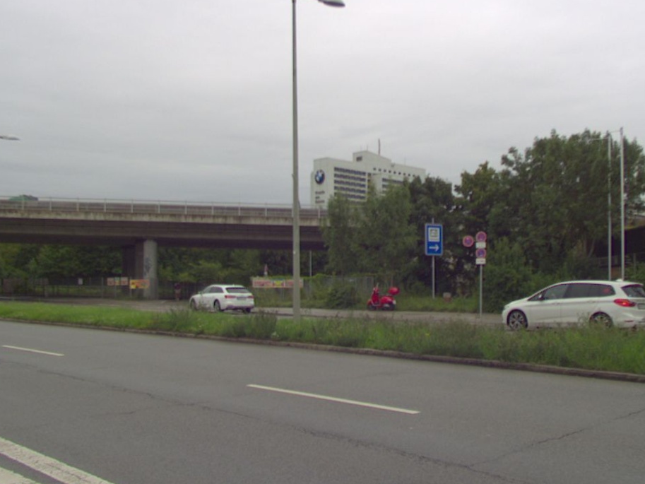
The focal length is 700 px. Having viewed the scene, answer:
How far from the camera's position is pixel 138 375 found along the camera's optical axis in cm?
1086

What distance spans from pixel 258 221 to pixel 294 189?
44.0 meters

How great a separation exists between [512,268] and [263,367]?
21.5m

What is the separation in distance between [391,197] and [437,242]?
334 cm

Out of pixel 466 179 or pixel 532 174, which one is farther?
pixel 466 179

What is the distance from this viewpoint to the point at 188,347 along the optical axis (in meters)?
15.2

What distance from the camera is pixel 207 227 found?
210 ft

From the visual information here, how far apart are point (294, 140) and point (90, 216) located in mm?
47358

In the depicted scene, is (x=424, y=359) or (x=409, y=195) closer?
(x=424, y=359)

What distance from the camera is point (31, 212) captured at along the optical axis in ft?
198

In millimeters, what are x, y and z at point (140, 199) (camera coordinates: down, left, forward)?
(-3494, 15622, 60901)

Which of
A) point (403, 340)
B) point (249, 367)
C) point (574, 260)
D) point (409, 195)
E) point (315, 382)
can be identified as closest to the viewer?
point (315, 382)

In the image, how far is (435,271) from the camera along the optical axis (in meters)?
44.2

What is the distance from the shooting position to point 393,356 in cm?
1258

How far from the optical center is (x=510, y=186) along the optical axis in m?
41.2

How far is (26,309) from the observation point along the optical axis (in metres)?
28.3

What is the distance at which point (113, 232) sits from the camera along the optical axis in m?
64.1

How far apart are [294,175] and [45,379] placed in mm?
8234

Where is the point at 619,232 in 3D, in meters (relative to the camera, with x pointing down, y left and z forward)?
(-0.47, -14.58, 34.47)

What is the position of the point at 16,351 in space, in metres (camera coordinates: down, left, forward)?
(2.23, 6.37, 14.70)

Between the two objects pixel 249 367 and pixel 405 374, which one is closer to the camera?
pixel 405 374

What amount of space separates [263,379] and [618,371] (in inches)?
200

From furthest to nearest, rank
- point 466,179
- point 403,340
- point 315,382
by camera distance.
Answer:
point 466,179
point 403,340
point 315,382
